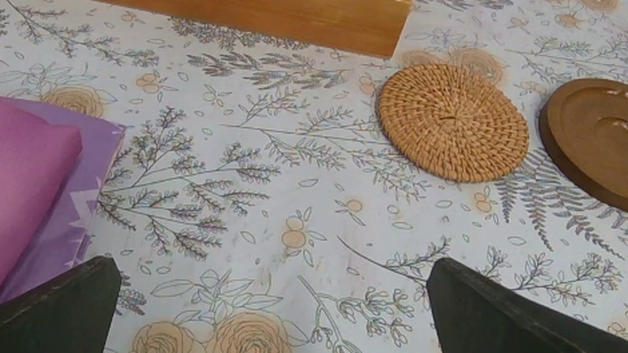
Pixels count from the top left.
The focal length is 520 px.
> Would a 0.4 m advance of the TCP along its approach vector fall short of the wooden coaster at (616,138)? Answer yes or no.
no
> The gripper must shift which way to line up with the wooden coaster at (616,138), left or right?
right
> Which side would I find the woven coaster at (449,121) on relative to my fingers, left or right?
right
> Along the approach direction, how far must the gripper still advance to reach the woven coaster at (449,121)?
approx. 0.172 m
